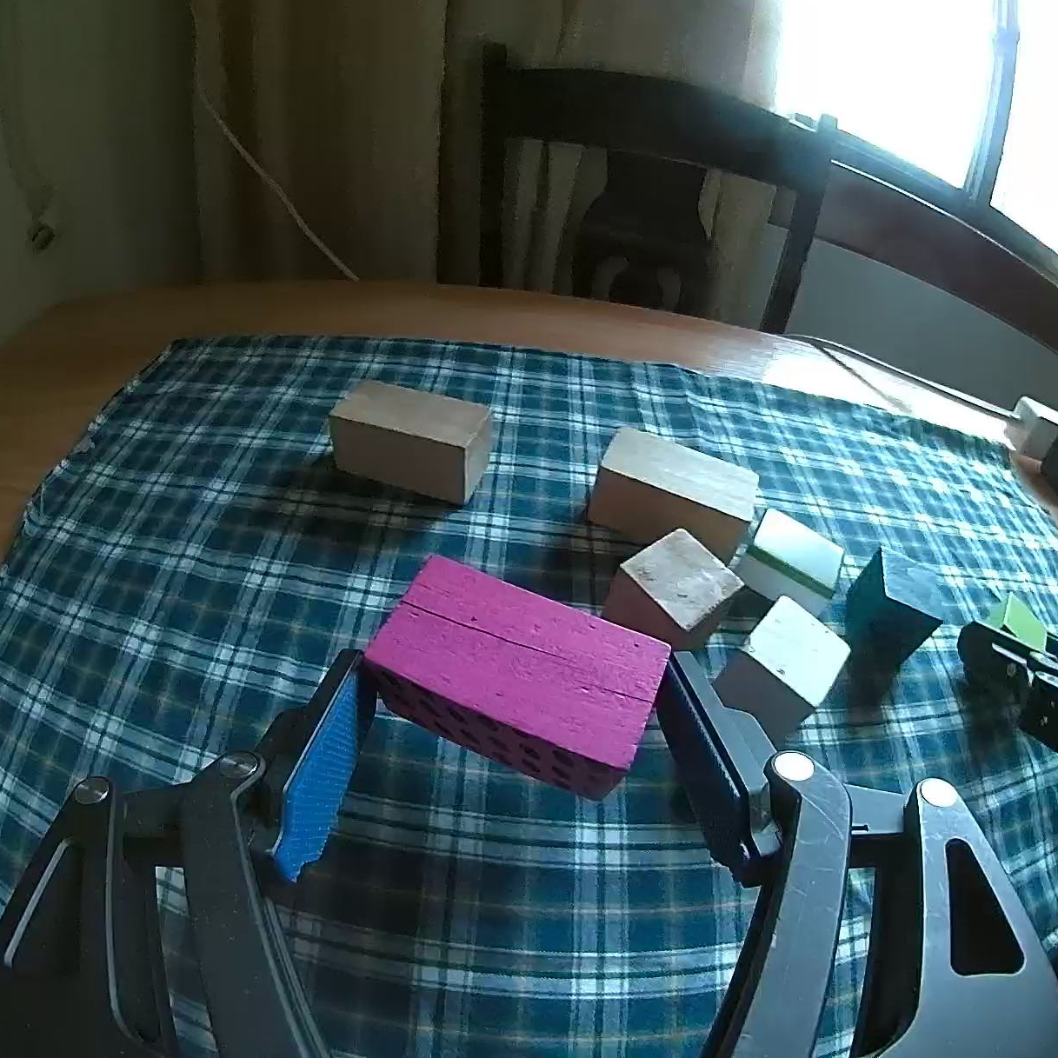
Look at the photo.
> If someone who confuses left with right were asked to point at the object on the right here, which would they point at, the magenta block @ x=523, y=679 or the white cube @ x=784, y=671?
the magenta block
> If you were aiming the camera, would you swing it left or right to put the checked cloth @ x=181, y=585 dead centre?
left
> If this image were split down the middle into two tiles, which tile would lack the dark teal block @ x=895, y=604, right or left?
left
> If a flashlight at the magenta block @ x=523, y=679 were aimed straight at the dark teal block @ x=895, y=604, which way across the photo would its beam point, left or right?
right
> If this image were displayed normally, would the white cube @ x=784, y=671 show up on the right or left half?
right
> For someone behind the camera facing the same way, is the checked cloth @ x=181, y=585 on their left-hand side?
yes
